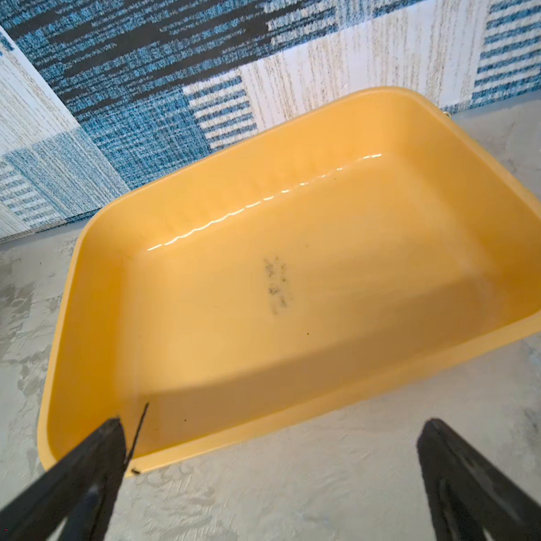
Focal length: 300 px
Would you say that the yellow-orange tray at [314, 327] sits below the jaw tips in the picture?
no
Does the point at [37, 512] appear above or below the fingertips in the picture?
below
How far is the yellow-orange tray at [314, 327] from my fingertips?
17.3 centimeters
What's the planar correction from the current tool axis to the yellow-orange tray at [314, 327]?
3.4 centimeters to the right, then 7.3 centimeters down
